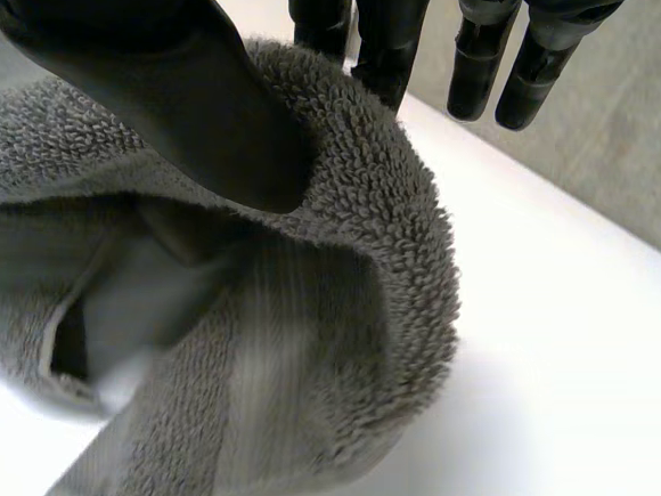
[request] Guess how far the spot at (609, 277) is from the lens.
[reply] 18.0 inches.
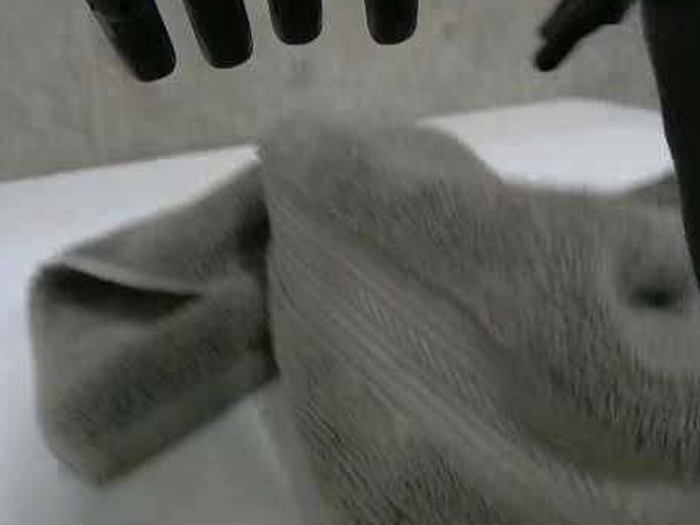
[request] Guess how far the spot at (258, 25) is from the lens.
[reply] 24.9 inches.
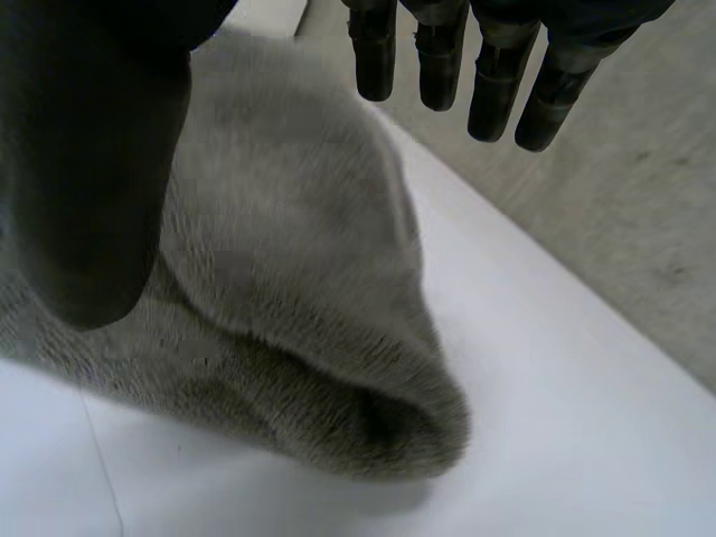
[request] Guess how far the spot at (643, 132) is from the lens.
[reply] 19.4 inches.
